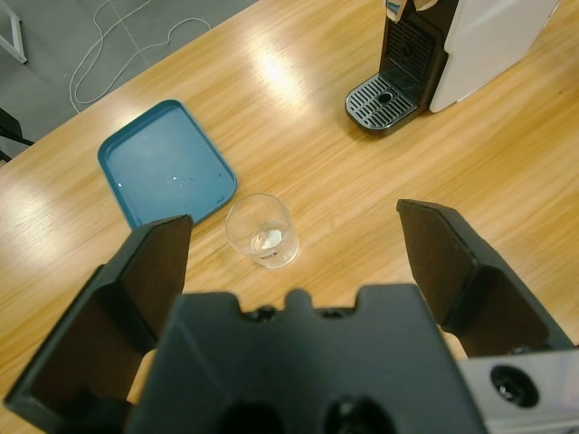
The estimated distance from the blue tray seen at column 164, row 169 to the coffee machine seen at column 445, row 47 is 406 millimeters.
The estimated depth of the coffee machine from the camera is 278 millimeters.
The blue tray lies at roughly 428 millimeters from the camera.
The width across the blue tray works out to 171 millimeters.
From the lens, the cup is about 367 millimeters away.
